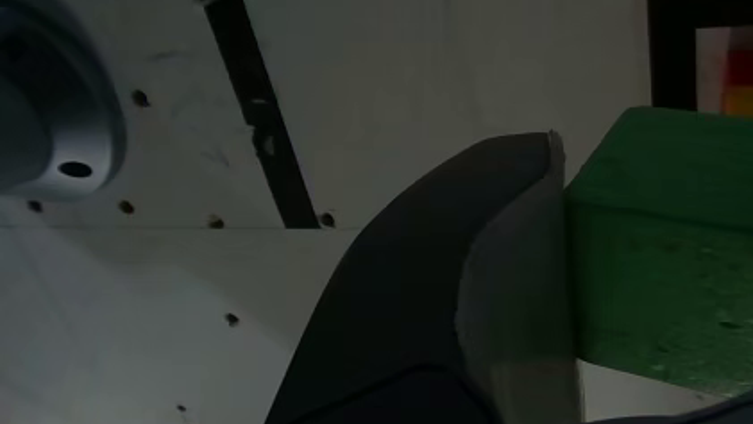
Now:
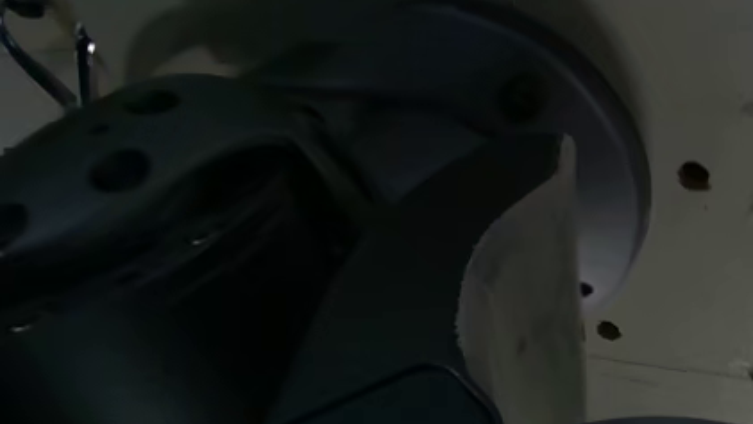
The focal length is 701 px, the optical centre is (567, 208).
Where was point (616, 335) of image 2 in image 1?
[131, 209]
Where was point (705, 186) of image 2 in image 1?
[147, 104]
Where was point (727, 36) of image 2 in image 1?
[129, 18]
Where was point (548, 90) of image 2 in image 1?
[36, 45]
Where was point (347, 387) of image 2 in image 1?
on the gripper
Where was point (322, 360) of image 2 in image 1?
on the gripper
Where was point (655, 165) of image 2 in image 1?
[118, 92]
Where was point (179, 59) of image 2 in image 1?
out of view
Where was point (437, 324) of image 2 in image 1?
on the gripper
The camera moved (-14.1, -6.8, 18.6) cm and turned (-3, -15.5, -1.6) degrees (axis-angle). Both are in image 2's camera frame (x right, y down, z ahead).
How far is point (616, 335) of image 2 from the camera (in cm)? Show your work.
In image 1: (131, 209)
Lens distortion: small
Corrected for the turn = (131, 209) rotated by (3, 15.5, 1.6) degrees = (361, 166)
Shift in x = 361 − 616 = -255 px
Pixels from centre = 361 − 567 = -206 px
Depth = (focal length × move right − pixels from centre × move ahead) / shift = (701 × (-14.1) − (-206) × 18.6) / (-255) = (-9884.1 − (-3831.6)) / (-255) = -6052.5 / (-255) = 23.7 cm
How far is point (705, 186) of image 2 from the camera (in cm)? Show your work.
In image 1: (147, 104)
Lens distortion: small
Corrected for the turn = (147, 104) rotated by (3, 15.5, 1.6) degrees = (374, 72)
Shift in x = 374 − 705 = -331 px
Pixels from centre = 374 − 567 = -193 px
Depth = (focal length × move right − pixels from centre × move ahead) / shift = (701 × (-14.1) − (-193) × 18.6) / (-331) = (-9884.1 − (-3589.8)) / (-331) = -6294.3 / (-331) = 19.0 cm
